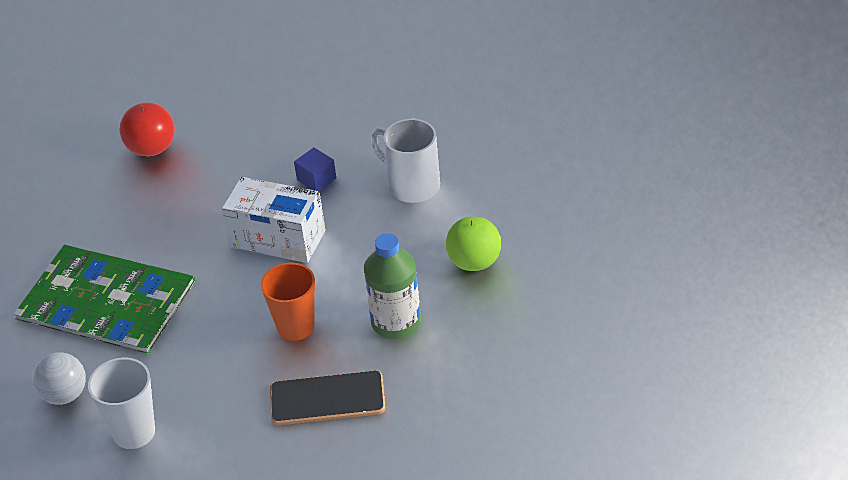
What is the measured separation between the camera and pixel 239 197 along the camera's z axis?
7.976ft

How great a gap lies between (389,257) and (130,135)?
0.528m

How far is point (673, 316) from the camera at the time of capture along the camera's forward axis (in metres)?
2.323

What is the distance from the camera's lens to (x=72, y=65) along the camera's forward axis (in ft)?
9.141

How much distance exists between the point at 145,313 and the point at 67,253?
0.173 meters

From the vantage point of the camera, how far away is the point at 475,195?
2.512m

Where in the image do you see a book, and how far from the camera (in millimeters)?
(105,298), 2405 millimeters

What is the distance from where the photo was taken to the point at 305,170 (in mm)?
2525

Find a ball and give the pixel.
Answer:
[59,378]

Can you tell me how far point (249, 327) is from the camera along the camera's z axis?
93.01 inches

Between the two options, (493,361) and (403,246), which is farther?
(403,246)

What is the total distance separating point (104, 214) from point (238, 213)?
0.784 ft

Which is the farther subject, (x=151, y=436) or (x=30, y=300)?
(x=30, y=300)

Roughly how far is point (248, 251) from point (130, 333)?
212 mm

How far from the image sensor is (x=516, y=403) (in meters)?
2.238

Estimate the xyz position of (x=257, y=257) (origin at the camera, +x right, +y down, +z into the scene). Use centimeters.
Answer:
(-23.0, 2.4, 245.5)

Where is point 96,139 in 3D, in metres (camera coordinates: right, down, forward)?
(-0.490, -0.150, 2.656)

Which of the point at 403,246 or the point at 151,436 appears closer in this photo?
the point at 151,436

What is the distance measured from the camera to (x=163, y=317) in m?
2.372
